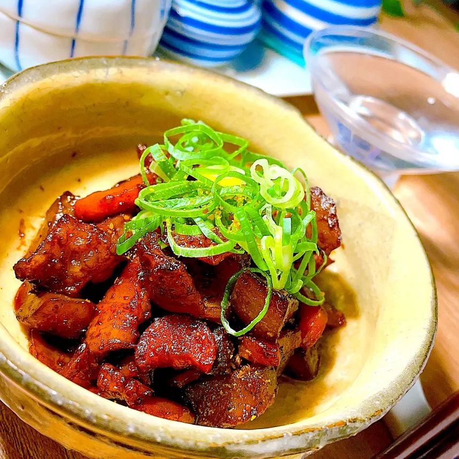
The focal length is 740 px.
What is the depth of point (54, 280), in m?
0.175
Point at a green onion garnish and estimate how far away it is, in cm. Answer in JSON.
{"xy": [230, 208], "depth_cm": 18.1}
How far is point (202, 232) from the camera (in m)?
0.177
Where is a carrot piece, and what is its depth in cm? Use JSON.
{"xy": [111, 200], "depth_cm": 19.2}
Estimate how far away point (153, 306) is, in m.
0.180
